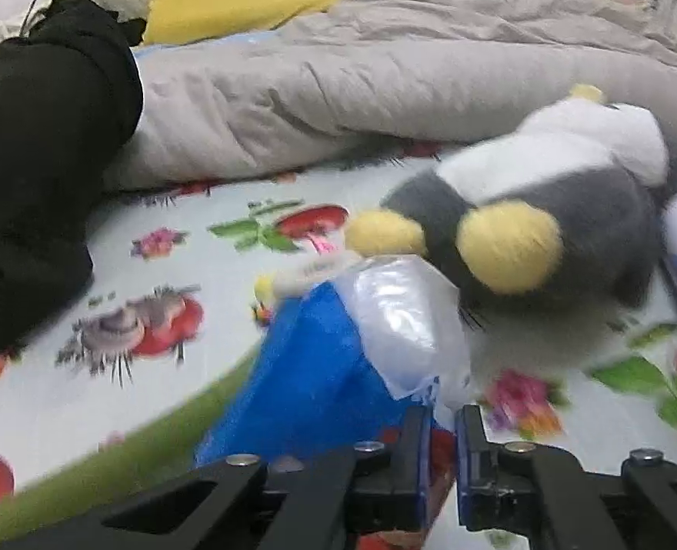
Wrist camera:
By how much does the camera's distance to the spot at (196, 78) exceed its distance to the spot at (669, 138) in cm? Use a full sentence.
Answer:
Measured from the camera, the spot at (196, 78) sits behind the spot at (669, 138) by 27.3 cm.
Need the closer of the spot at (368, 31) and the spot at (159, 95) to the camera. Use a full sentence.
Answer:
Out of the spot at (368, 31) and the spot at (159, 95), closest to the camera is the spot at (159, 95).
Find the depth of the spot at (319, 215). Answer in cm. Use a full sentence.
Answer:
The camera sees the spot at (319, 215) at a depth of 53.3 cm.
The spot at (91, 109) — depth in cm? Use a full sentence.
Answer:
In camera coordinates, the spot at (91, 109) has a depth of 49.6 cm.
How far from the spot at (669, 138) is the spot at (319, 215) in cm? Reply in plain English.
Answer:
Straight-line distance, the spot at (319, 215) to the spot at (669, 138): 31.9 cm.
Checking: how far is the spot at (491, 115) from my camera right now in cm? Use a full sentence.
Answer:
Measured from the camera, the spot at (491, 115) is 59.2 cm away.
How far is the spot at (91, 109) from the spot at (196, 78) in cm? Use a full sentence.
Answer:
In the real scene, the spot at (91, 109) and the spot at (196, 78) are separated by 21.5 cm, point to point.
